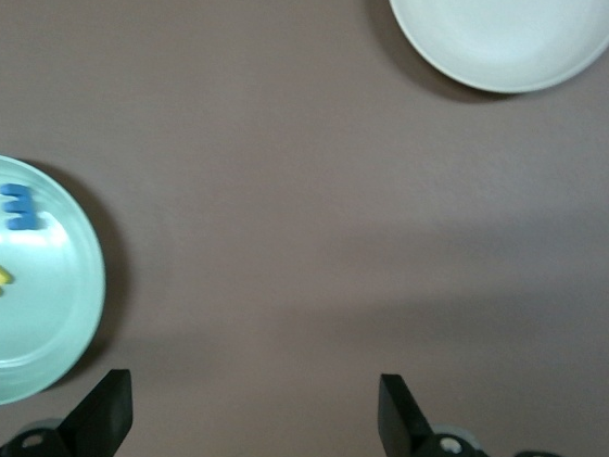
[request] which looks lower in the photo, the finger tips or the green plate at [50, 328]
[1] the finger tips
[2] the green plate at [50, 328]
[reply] 1
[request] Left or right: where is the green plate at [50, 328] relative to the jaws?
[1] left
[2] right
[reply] 1
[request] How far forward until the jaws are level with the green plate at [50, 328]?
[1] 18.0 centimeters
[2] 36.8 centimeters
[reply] 1
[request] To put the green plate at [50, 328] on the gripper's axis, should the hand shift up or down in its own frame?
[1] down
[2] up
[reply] 1
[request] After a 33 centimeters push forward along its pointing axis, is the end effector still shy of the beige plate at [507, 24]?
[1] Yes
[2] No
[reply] 2
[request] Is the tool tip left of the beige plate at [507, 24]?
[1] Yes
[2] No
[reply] 1
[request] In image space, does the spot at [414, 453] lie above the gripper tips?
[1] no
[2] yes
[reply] 1
